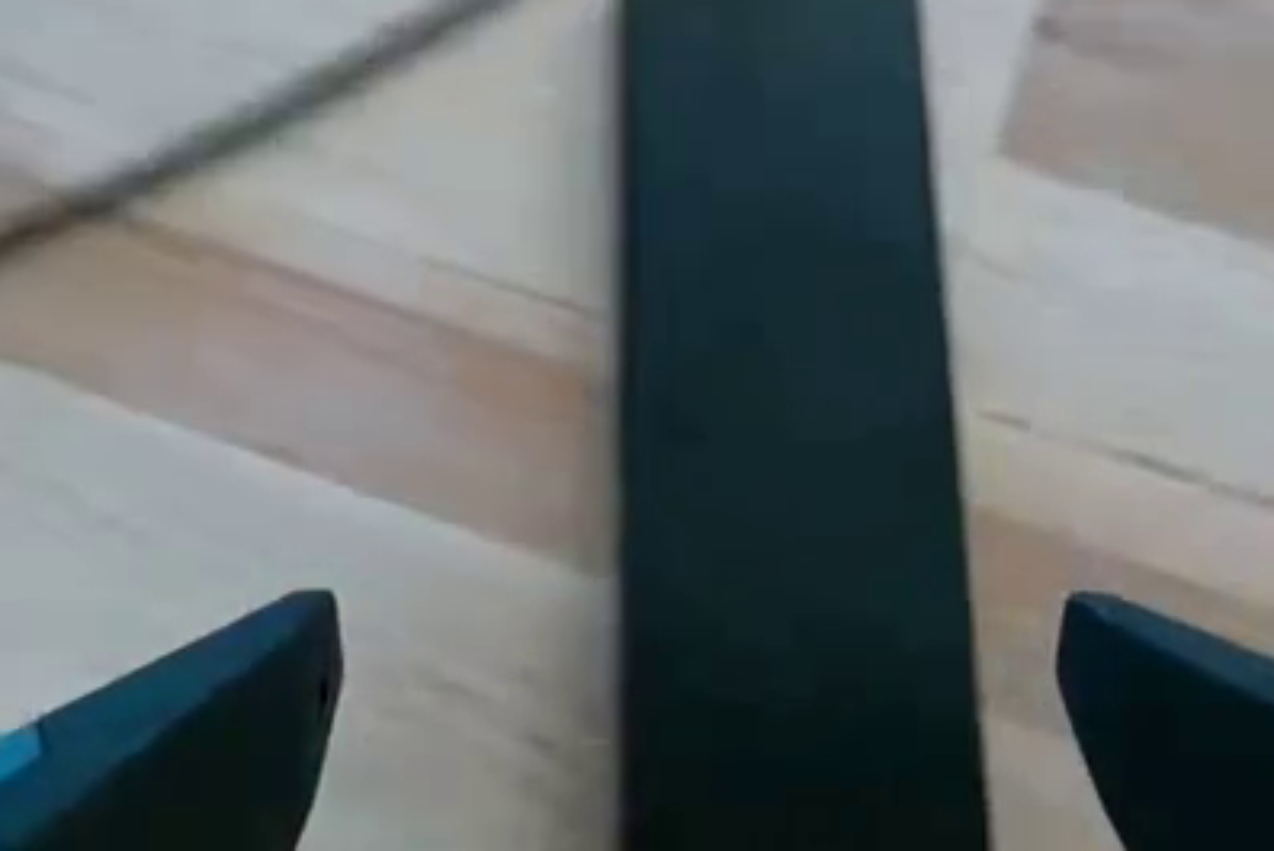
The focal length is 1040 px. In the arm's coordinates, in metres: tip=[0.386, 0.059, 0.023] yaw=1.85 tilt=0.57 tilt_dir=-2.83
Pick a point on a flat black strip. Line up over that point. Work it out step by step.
Flat black strip: pixel (803, 492)
Going straight down, the gripper lands at: (692, 651)
Error right in the picture ≈ 0.017 m
Error up in the picture ≈ 0.021 m
Picture right, in the arm's axes = (cos(yaw), sin(yaw)) = (cos(1.85), sin(1.85)) = (-0.276, 0.961)
Picture up, in the arm's axes = (-sin(yaw), cos(yaw)) = (-0.961, -0.276)
Move = error right × picture right + error up × picture up = 0.017 × (-0.276, 0.961) + 0.021 × (-0.961, -0.276) = (-0.025, 0.011) m
Target = tip + move = (0.386, 0.059) + (-0.025, 0.011) = (0.361, 0.070) m
Distance to move = √((-0.025)² + 0.011²) = 0.027 m
Lined up before the move (within 0.02 m)? 0.027 ≥ 0.02, so no
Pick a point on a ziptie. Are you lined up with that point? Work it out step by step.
Ziptie: pixel (107, 187)
Going straight down, the gripper lands at: (692, 651)
Error right in the picture ≈ -0.091 m
Error up in the picture ≈ 0.071 m
Picture right, in the arm's axes = (cos(yaw), sin(yaw)) = (cos(1.85), sin(1.85)) = (-0.276, 0.961)
Picture up, in the arm's axes = (-sin(yaw), cos(yaw)) = (-0.961, -0.276)
Move = error right × picture right + error up × picture up = -0.091 × (-0.276, 0.961) + 0.071 × (-0.961, -0.276) = (-0.043, -0.107) m
Target = tip + move = (0.386, 0.059) + (-0.043, -0.107) = (0.343, -0.048) m
Distance to move = √((-0.043)² + (-0.107)²) = 0.115 m
Lined up (within 0.02 m)? 0.115 ≥ 0.02, so no
